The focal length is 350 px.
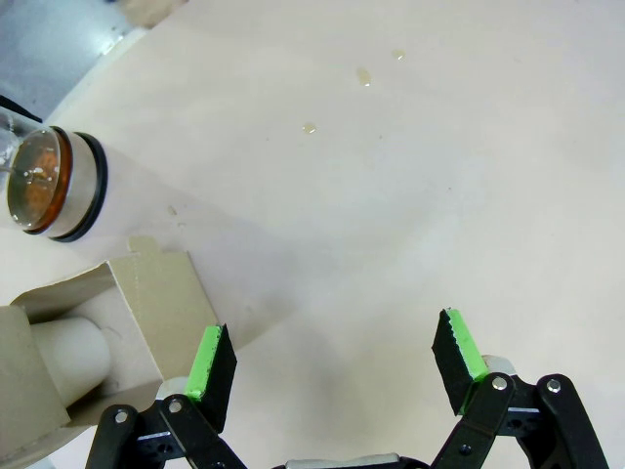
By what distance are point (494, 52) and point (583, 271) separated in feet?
0.594

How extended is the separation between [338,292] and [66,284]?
181 mm

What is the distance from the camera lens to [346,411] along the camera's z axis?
22.9cm

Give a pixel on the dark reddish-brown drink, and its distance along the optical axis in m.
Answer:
[37,181], 0.201 m

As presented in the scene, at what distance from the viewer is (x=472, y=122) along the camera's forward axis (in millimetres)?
226

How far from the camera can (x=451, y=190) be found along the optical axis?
0.743ft

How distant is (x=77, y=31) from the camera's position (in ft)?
4.453

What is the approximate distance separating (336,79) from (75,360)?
0.285 meters

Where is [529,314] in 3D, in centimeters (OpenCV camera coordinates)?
(15.4, 5.3, 21.4)

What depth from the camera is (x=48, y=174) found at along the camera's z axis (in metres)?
0.207

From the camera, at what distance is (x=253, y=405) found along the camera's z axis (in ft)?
0.781

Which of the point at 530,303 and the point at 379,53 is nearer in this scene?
the point at 530,303

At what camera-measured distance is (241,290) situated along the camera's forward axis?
0.243 m

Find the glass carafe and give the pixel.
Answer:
[87, 196]

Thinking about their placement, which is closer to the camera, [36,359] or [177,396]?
[177,396]

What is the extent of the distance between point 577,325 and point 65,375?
14.69 inches

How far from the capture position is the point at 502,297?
21.8 centimetres

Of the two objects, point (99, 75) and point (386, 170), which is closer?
point (386, 170)

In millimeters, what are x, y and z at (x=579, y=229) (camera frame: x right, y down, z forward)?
(199, -8, 211)

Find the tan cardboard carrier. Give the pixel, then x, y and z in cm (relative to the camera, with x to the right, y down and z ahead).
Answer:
(156,303), at (-8.5, 3.5, 18.0)
